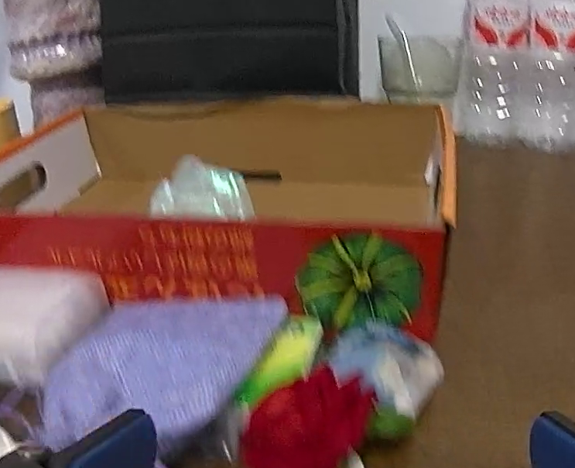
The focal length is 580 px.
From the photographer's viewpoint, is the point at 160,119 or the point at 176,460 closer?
the point at 176,460

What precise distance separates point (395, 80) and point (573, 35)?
0.184 m

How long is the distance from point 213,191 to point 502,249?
0.636 feet

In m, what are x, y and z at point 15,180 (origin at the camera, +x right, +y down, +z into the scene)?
(-0.217, -0.045, 0.422)

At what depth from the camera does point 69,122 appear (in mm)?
489

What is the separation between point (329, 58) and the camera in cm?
50.2

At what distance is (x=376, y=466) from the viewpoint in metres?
0.215

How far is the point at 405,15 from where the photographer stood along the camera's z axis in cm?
57.9

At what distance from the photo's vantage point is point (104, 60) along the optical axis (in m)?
0.567

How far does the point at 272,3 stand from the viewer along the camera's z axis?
0.497 m

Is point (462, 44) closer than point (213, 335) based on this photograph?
No

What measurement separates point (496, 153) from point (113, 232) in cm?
40.7

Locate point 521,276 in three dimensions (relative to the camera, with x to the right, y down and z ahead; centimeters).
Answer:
(14.5, 2.5, 33.8)

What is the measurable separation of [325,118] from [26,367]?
306 mm

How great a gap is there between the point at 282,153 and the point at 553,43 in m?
0.284

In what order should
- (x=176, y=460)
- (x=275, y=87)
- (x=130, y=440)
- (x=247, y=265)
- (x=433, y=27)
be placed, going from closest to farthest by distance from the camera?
1. (x=130, y=440)
2. (x=176, y=460)
3. (x=247, y=265)
4. (x=275, y=87)
5. (x=433, y=27)

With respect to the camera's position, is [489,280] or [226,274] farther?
[489,280]

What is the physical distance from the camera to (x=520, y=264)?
34.8cm

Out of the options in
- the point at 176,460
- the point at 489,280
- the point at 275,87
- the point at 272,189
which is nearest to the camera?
the point at 176,460

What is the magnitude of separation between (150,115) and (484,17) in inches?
12.80

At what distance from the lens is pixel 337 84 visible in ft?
1.676

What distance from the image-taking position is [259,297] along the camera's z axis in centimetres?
28.2

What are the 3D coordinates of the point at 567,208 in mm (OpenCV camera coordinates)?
(224, -23, 425)
